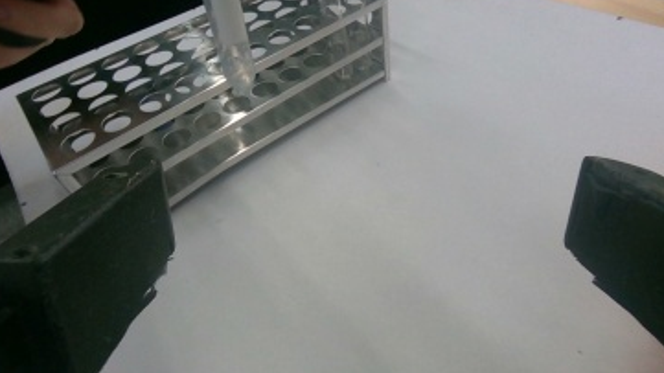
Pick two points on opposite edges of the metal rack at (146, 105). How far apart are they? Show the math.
True size ≈ 24.2 cm
Opposite edges: (52, 168), (387, 22)
Apparent size = sqrt((387 - 52)^2 + (168 - 22)^2) = 365 px
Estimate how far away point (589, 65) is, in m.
0.33
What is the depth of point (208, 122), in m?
0.27
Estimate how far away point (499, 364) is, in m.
0.18
